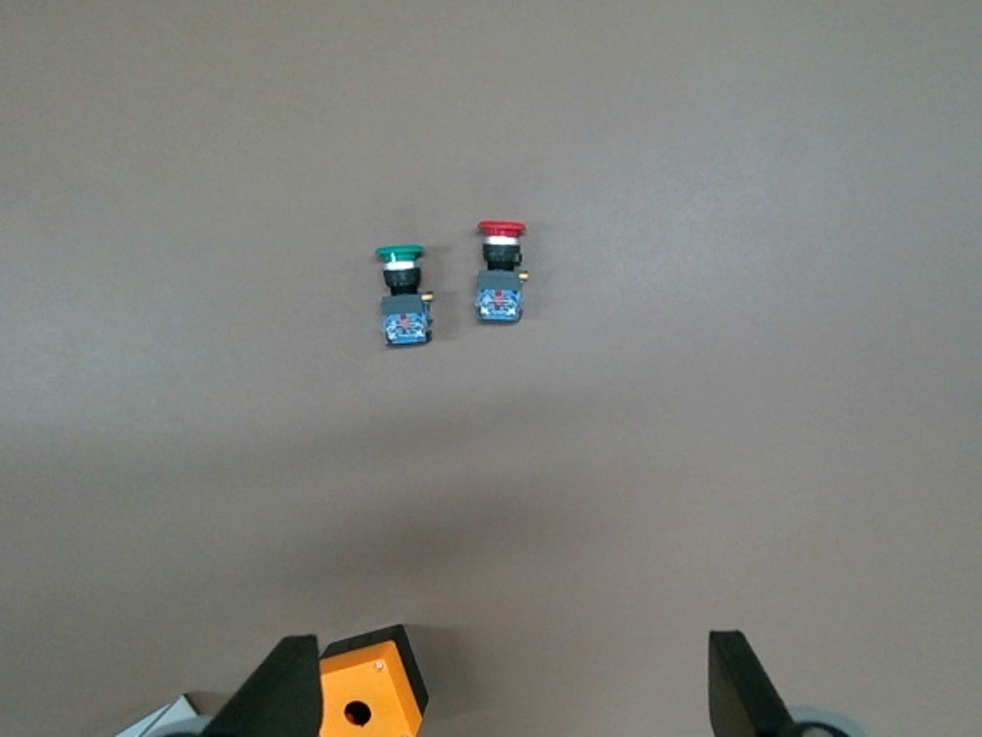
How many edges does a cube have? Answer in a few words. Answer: Twelve edges
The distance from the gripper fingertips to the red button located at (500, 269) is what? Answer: The red button located at (500, 269) lies roughly 40.3 cm from the fingertips.
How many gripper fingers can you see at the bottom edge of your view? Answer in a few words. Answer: Two
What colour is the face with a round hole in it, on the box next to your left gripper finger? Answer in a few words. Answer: Orange
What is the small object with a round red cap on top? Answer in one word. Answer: Button
